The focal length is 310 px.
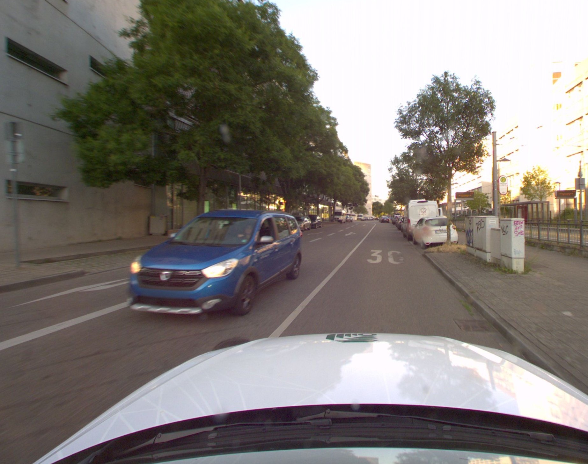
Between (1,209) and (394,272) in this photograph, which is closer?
(394,272)

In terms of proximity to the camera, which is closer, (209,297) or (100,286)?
(209,297)

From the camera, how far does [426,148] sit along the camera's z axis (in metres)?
11.1

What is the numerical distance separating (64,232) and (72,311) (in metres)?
8.70

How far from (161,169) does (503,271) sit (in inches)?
497

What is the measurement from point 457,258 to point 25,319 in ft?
34.7

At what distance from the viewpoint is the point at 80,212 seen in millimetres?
13819

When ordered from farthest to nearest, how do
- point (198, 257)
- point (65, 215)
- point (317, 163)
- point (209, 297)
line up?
point (317, 163)
point (65, 215)
point (198, 257)
point (209, 297)

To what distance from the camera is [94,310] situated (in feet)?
19.4

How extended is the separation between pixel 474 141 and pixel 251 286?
9.93 metres

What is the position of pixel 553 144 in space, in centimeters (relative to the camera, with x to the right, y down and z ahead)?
(3760, -1251, 3845)

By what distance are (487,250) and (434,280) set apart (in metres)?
2.79

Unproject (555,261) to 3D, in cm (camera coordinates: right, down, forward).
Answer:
(803, 94, 829)

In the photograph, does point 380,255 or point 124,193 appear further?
point 124,193

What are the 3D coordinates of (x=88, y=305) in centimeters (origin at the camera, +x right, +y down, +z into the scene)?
(-349, 125, 622)

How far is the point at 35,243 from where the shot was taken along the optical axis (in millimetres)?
11994

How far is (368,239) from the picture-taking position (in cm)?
2142

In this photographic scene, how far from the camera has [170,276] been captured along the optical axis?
4694 mm

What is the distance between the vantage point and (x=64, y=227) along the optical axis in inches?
515

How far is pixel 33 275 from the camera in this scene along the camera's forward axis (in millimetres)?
8513

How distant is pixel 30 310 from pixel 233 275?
3713mm

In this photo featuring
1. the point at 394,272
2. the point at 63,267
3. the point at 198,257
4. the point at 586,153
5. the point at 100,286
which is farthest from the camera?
the point at 586,153

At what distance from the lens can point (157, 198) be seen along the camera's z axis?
20.6 m
